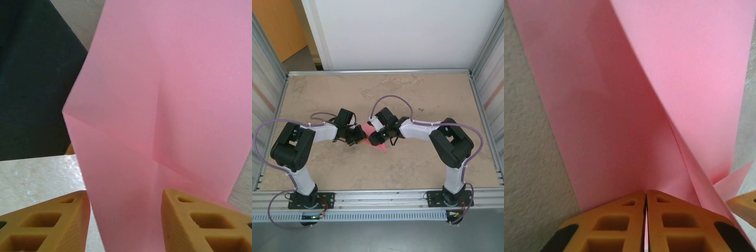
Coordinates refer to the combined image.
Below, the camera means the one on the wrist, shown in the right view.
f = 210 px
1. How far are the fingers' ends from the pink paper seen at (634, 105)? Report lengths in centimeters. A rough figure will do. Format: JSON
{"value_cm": 5}
